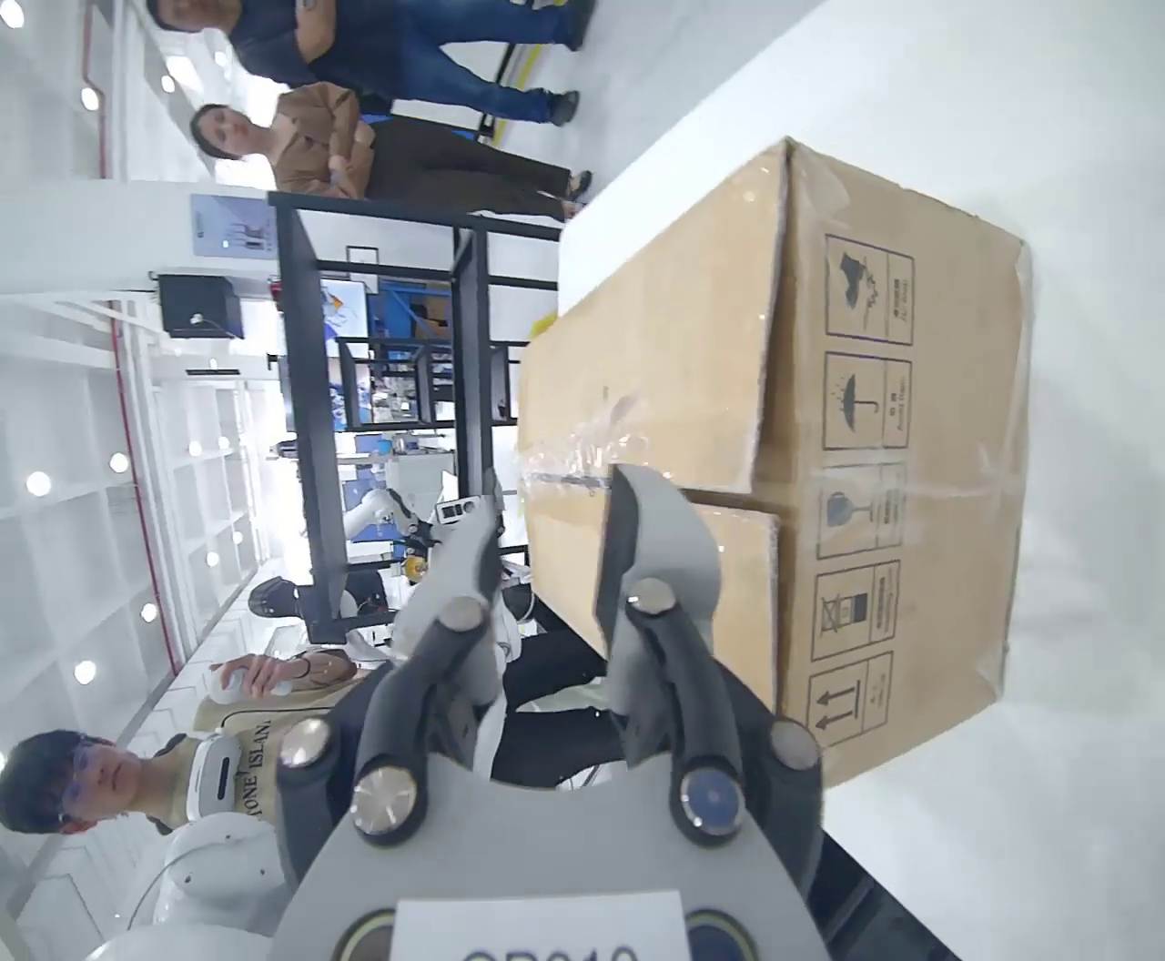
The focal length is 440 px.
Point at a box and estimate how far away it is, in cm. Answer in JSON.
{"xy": [874, 440], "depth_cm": 16.6}
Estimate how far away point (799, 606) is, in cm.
15.9
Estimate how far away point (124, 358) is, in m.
3.987
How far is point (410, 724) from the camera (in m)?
0.066
